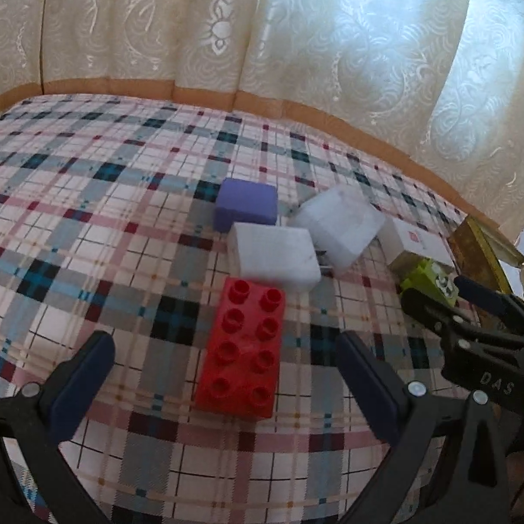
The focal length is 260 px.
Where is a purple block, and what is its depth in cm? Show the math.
Location: (242, 201)
Endpoints: (215, 204), (277, 212)
Size in the image = √((277 - 215)² + (212 - 204)²) = 63 px
Actual size ≈ 3.9 cm
Distance from the camera = focal length × actual size / size in the image = 260 × 3.9 / 63 = 16.1 cm
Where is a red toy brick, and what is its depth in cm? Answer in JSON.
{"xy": [239, 376], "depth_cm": 9.7}
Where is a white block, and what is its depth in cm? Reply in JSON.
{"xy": [342, 222], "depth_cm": 17.7}
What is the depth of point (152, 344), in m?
0.118
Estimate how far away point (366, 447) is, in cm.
9.8
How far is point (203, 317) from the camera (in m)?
0.133
